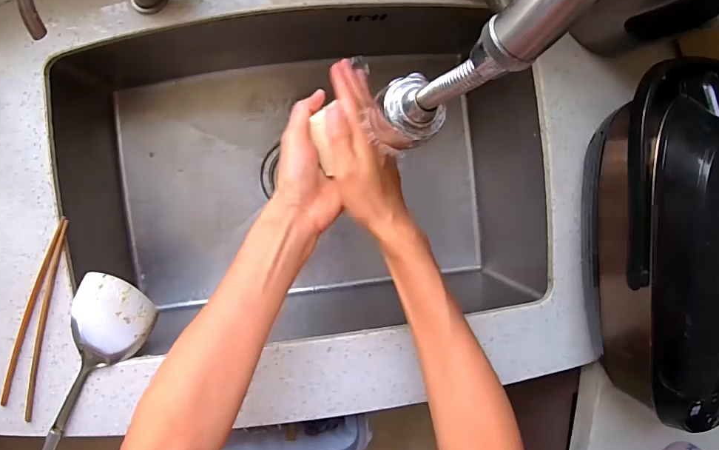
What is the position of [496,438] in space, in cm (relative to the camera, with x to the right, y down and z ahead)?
(11.5, 17.0, 32.9)

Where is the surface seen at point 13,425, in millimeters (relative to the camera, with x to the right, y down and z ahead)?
(-445, 249, 418)

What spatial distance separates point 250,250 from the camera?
0.353 m

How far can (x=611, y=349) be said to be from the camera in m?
0.413

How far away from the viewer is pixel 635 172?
0.346 metres

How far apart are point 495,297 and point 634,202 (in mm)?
396

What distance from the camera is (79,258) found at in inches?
21.29

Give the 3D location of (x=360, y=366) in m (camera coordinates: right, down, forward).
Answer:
(0.002, 0.154, 0.480)

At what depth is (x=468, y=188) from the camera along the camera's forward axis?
73.0 centimetres

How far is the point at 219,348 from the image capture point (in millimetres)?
315

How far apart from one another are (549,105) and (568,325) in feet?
0.888

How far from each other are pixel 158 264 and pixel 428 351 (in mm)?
473

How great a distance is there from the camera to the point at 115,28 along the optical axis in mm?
402

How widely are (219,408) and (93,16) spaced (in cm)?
42.2

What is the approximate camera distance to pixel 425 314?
367 mm

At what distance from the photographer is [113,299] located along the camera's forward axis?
44.4 cm

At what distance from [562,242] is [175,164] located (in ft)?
1.793
